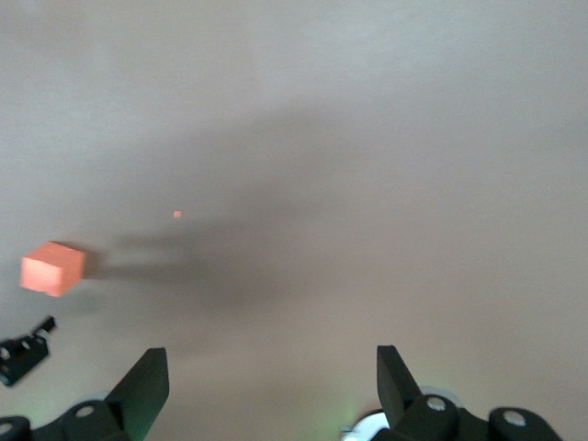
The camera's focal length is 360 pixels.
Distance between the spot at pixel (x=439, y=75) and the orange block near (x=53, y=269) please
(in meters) 0.650 m.
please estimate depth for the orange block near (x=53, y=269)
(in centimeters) 56.9 cm.
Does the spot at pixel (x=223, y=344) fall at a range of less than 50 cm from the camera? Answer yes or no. No.
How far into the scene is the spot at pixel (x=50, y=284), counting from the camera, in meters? 0.578 m.
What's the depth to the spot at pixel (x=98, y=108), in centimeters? 53.0 cm.
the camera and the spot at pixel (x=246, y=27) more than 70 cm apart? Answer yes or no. No.
